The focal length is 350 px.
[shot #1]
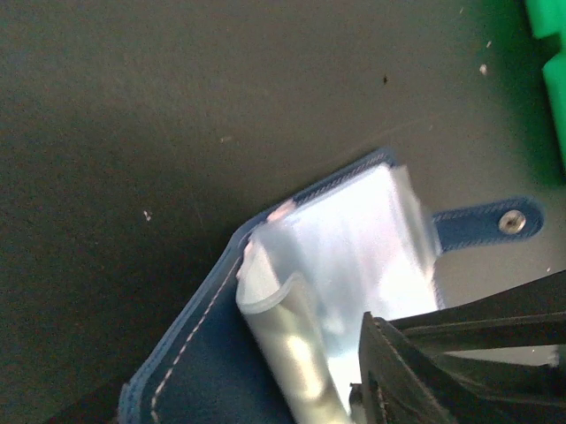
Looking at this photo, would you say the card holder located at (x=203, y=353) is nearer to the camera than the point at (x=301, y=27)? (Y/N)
Y
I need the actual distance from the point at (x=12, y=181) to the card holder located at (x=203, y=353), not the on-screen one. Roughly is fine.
roughly 0.06m
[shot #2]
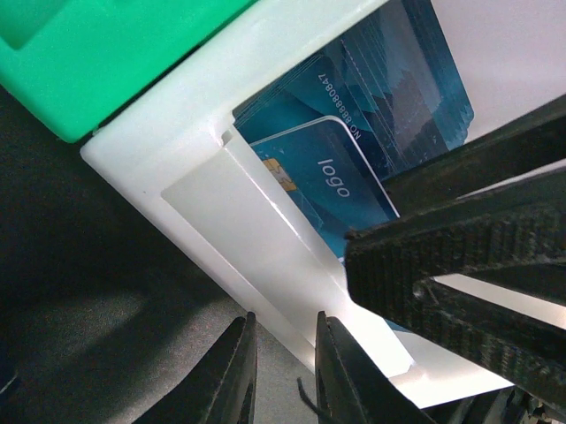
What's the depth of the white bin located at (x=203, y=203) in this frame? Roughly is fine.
roughly 0.07m
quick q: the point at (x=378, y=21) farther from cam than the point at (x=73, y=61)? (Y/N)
Y
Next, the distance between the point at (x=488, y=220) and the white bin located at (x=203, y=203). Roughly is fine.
roughly 0.05m
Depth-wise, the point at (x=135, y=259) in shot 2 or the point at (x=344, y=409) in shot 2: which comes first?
the point at (x=344, y=409) in shot 2
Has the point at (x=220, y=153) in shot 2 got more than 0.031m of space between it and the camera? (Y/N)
Y
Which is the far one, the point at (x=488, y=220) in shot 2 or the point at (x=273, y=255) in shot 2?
the point at (x=273, y=255) in shot 2
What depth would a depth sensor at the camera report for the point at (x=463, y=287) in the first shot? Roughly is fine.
roughly 0.20m
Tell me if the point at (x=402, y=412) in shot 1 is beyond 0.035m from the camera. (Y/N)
Y
